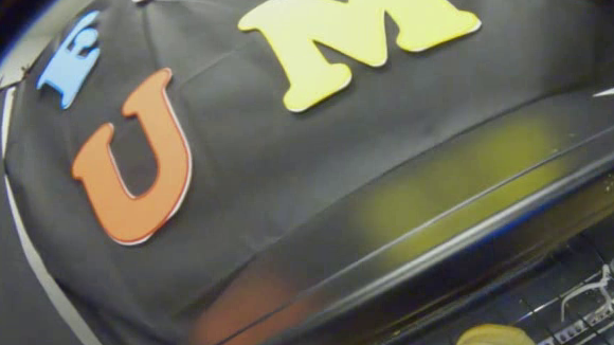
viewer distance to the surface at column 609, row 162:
6 cm
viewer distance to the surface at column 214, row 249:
55 cm
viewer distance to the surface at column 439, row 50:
50 cm
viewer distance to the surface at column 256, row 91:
56 cm
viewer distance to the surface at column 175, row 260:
56 cm
